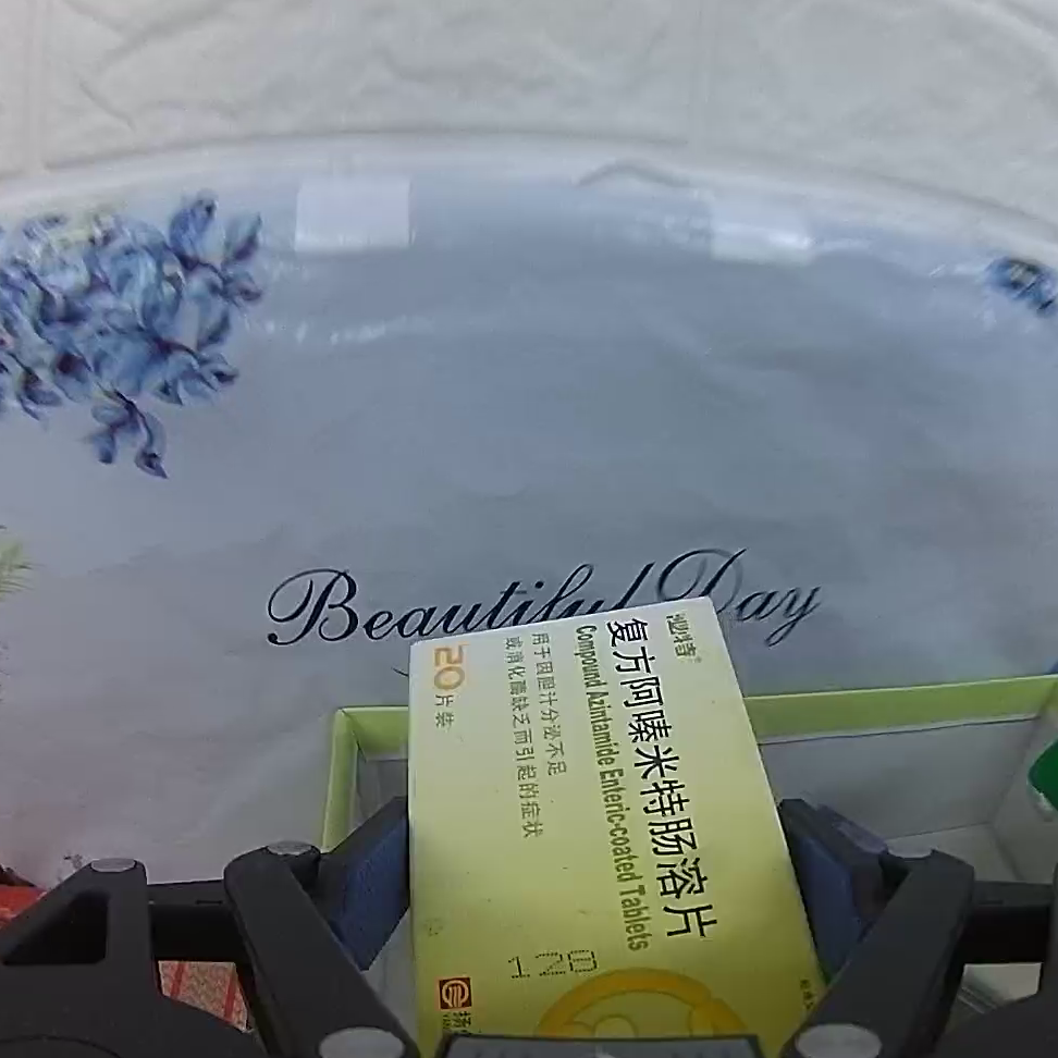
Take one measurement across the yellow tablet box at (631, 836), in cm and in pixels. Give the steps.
Real span ≈ 5.9 cm
Edge pixels: (412, 851), (778, 827)
Span in the image = √((778 − 412)² + (851 − 827)²) = 367 px
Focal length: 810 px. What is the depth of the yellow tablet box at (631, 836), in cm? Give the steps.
Distance = focal length × real span / span in the image = 810 × 5.9 / 367 = 13.0 cm
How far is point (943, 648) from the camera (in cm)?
27.9
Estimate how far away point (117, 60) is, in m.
0.16
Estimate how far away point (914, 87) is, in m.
0.20
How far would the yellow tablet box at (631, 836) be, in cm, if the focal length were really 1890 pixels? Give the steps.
Distance = focal length × real span / span in the image = 1890 × 5.9 / 367 = 30.4 cm
